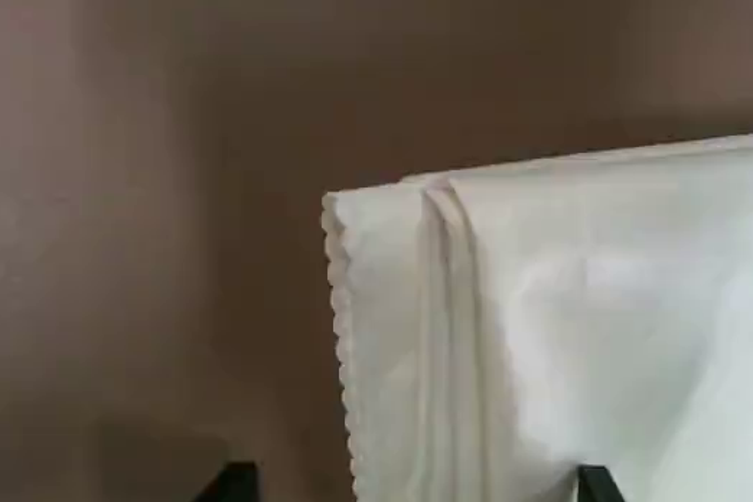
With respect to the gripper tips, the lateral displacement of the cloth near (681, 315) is 7.1 centimeters to the right.
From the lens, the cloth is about 15.3 centimeters away.
